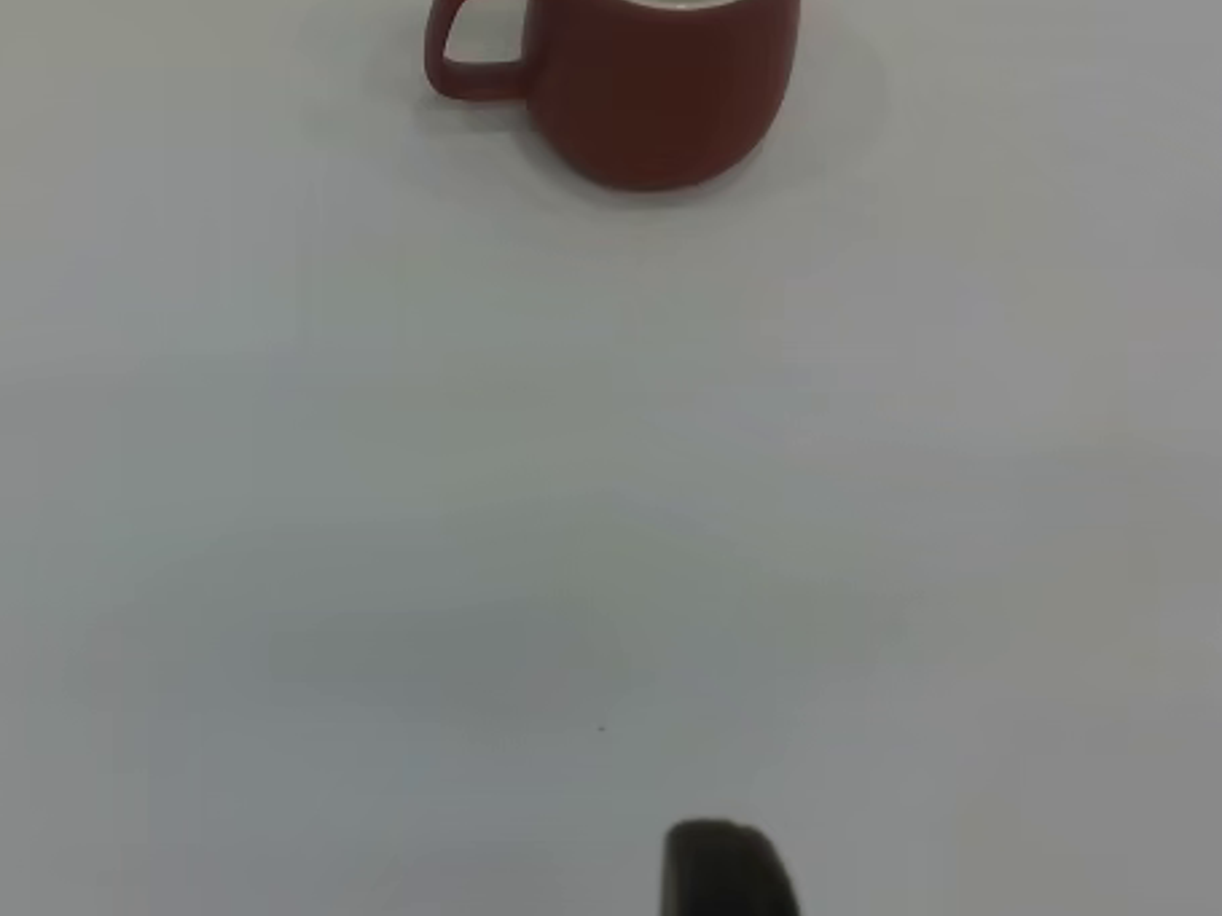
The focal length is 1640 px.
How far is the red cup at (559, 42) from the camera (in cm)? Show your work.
Real size ≈ 12.0 cm
Edge pixels: (425, 42), (793, 42)
Apparent size = 793 − 425 = 368 px
Distance from the camera = focal length × real size / apparent size = 1640 × 12.0 / 368 = 53.5 cm
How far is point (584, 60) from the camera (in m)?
0.515
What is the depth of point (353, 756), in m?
0.476
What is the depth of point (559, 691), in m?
0.486
